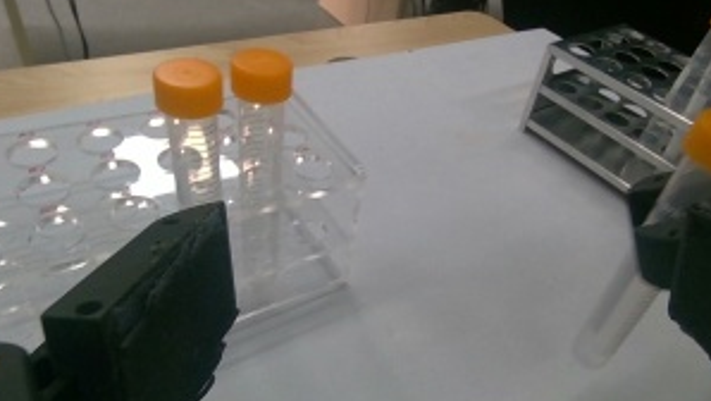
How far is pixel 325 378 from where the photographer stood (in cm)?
22.5

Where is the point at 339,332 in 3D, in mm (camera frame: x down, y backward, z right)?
(63, -244, -7)

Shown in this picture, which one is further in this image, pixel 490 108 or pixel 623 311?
pixel 490 108

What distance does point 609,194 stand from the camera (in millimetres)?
355

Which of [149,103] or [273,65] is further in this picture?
[149,103]

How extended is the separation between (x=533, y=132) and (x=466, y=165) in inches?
3.30

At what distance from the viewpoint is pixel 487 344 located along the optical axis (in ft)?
0.809

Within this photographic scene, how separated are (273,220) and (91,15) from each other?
210.7 cm

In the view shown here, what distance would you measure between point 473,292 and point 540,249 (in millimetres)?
61

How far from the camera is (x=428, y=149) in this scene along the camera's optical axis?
0.369 meters

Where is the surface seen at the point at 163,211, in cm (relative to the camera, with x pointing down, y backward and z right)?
(0.4, -19.0, -6.8)

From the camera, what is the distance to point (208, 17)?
82.53 inches

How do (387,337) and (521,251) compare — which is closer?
(387,337)

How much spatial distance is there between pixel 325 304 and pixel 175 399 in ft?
0.592

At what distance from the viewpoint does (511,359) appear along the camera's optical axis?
0.792ft

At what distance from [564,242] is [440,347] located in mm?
120

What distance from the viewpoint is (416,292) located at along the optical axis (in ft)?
0.877

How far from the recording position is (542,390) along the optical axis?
0.756 feet

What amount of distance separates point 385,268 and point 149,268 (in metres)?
0.211

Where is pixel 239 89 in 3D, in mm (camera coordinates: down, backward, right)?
(-37, -177, -38)

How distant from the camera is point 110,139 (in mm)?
220

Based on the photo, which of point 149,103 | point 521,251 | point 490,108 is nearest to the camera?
point 521,251

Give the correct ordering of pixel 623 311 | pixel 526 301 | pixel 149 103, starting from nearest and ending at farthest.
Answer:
pixel 623 311 < pixel 526 301 < pixel 149 103
